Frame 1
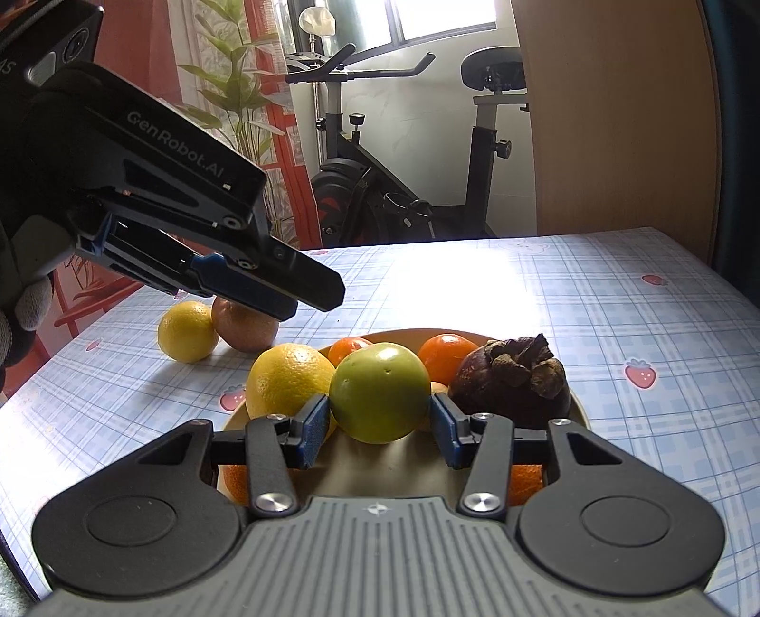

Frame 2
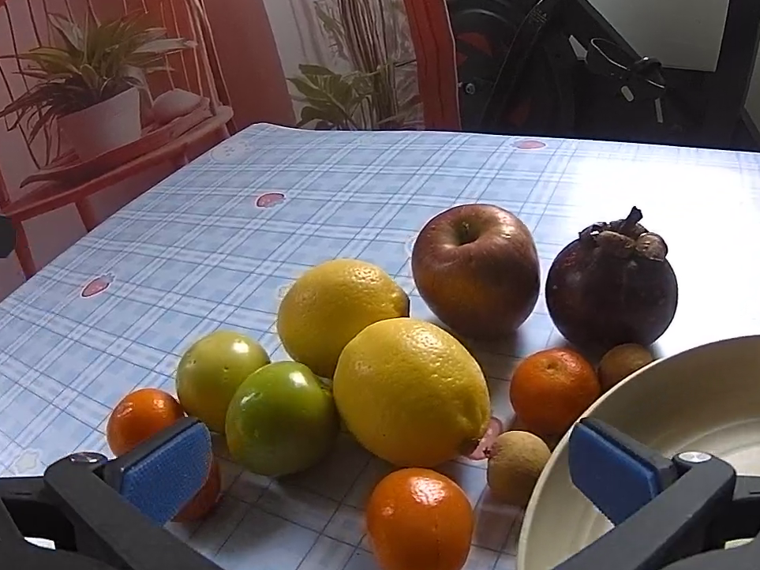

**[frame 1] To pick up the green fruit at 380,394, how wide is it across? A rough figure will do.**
0.04 m

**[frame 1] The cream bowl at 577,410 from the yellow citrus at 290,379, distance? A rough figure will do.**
0.14 m

